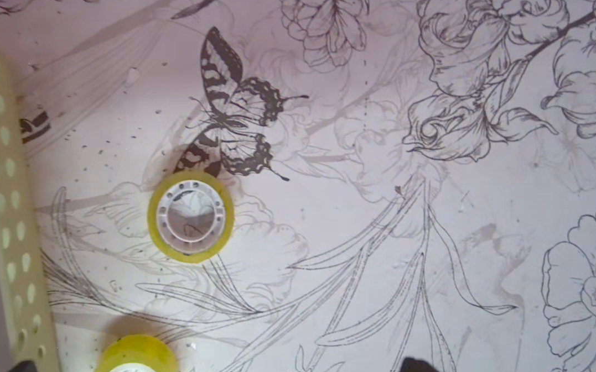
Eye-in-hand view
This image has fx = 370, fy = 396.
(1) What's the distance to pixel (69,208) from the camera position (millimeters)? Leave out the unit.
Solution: 185
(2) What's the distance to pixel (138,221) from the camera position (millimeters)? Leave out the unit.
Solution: 196
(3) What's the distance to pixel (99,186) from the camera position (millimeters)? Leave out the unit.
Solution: 189
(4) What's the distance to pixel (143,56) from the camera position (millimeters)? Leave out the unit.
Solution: 191
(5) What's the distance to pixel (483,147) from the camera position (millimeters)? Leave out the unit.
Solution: 246
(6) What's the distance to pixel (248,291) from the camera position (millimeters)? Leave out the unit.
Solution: 215
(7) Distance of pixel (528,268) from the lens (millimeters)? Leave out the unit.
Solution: 259
